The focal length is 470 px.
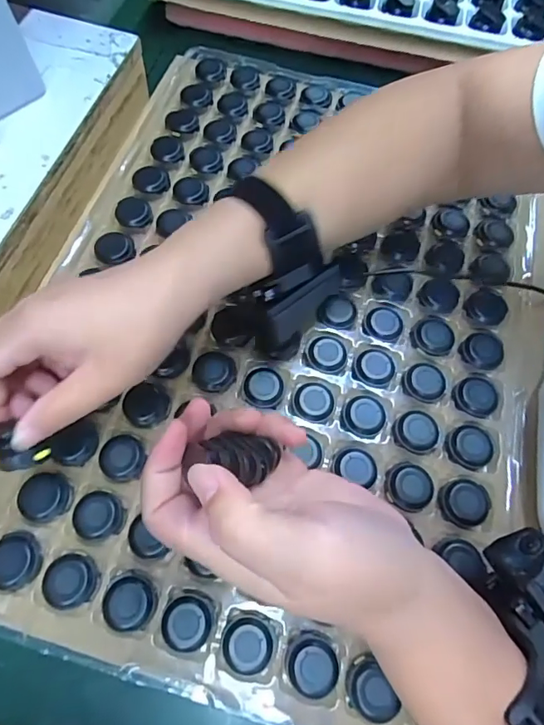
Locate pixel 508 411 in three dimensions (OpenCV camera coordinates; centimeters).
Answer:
(16.4, 3.3, 33.4)

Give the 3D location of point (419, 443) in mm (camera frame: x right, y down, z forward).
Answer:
(98, 53, 320)

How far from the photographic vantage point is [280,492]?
22.5cm

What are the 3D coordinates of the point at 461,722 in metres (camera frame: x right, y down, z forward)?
(0.076, 0.145, 0.199)

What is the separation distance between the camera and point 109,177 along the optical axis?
0.401 metres

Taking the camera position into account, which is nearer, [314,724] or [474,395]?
[314,724]

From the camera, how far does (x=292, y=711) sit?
0.262m

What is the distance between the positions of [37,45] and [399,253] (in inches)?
13.52

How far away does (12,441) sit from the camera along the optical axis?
0.241 metres

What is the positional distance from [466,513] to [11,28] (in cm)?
44.5

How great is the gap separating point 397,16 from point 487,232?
0.790 feet

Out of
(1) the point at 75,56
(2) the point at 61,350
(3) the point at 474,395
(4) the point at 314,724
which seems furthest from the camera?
(1) the point at 75,56

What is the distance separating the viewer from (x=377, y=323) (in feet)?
1.164

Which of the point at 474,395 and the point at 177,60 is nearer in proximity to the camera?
the point at 474,395

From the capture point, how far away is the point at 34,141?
1.103 feet

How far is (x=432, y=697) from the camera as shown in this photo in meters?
0.200

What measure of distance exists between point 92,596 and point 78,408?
0.386 ft

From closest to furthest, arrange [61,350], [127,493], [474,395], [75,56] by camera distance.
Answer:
[61,350], [127,493], [474,395], [75,56]

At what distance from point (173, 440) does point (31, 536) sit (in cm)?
14.6

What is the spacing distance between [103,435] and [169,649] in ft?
0.431

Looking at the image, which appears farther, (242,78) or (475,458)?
(242,78)

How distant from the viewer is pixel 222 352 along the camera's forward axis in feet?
1.121

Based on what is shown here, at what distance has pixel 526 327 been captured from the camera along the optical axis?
1.190 ft
